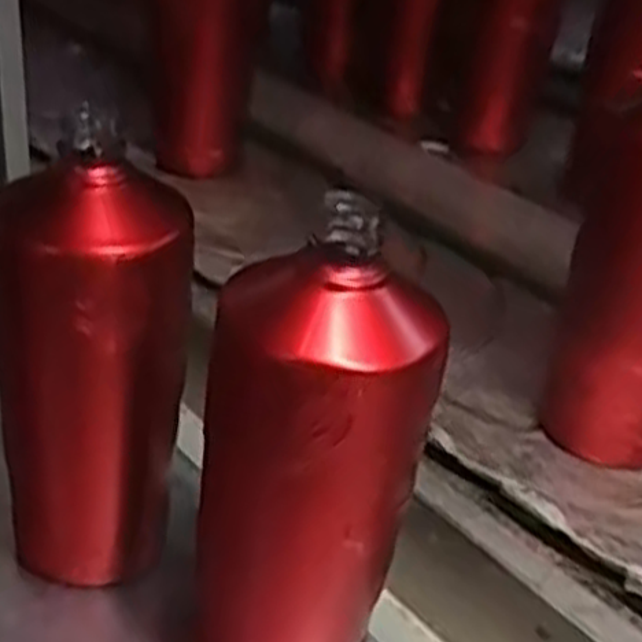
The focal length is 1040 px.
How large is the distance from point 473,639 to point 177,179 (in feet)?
1.740

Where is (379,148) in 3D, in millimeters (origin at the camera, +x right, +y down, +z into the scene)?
(51, -153, 967)

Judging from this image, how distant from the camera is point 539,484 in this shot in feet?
1.802

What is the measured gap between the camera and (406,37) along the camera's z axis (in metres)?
1.125

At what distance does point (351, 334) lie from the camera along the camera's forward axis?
1.211 ft

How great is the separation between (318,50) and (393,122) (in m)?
0.114

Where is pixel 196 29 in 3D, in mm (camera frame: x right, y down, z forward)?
(-100, -232, 857)

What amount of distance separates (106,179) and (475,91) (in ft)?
2.192

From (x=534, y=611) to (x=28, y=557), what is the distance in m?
0.241

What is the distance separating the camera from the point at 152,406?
47.8 cm

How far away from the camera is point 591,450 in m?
0.586

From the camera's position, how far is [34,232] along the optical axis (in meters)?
0.430

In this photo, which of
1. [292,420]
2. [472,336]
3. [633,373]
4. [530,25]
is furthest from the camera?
[530,25]

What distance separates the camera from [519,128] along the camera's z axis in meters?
1.044

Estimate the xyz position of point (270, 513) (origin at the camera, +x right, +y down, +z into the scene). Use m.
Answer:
(-0.019, 0.074, 0.395)

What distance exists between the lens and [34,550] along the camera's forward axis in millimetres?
489

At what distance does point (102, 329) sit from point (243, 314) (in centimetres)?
8.0

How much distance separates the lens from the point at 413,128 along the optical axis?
3.833ft

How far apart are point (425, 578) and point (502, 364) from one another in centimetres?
19.3

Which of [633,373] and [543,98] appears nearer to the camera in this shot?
[633,373]

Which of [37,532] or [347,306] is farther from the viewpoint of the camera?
[37,532]

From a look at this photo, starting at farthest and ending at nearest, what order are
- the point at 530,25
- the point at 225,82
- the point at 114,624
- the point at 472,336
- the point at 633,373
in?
the point at 530,25 > the point at 225,82 > the point at 472,336 > the point at 633,373 > the point at 114,624

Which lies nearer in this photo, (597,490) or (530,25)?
(597,490)
